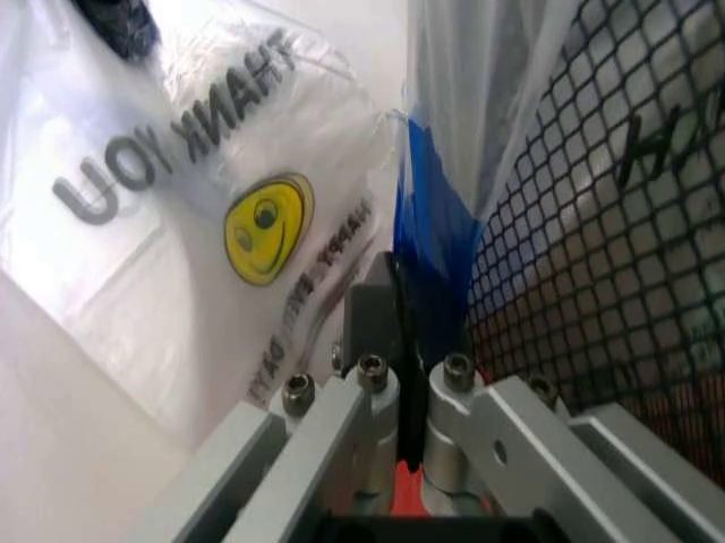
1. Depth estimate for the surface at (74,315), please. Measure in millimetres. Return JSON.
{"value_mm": 201}
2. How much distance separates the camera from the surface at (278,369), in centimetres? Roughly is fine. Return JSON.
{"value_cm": 29}
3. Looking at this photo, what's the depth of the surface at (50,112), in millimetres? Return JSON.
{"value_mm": 230}
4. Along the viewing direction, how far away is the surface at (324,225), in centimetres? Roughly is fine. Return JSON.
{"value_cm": 37}
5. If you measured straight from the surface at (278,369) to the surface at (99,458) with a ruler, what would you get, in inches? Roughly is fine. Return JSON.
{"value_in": 5}
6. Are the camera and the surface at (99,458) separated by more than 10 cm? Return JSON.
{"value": true}
